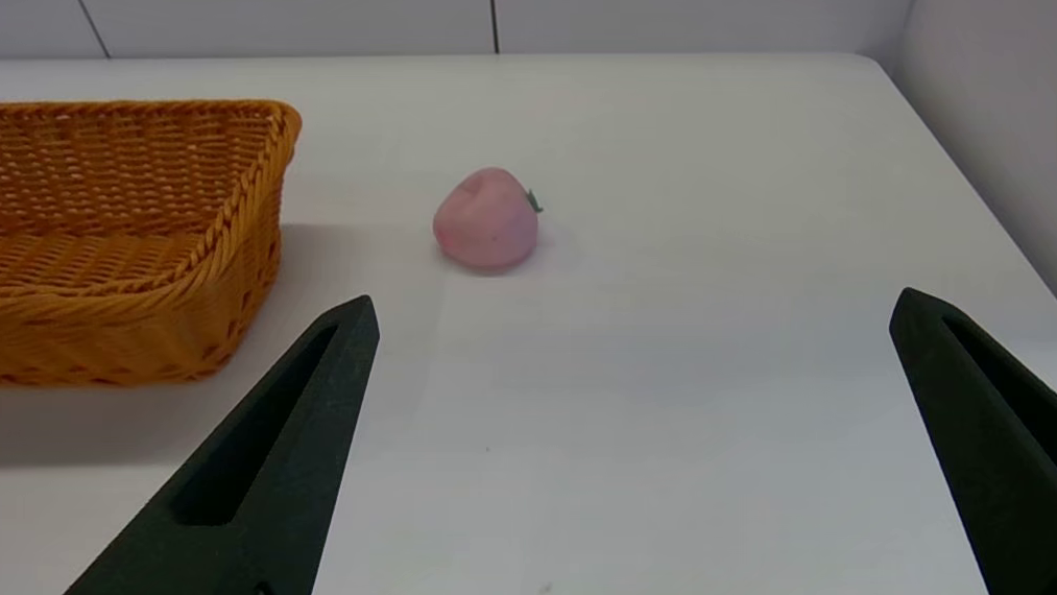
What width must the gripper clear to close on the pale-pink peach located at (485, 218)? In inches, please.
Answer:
Roughly 2.5 in
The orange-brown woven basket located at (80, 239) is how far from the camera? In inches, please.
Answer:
Roughly 17.6 in
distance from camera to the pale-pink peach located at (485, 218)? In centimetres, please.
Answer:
Roughly 40.6 cm
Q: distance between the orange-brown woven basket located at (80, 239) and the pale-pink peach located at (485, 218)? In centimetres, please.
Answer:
Roughly 28.0 cm
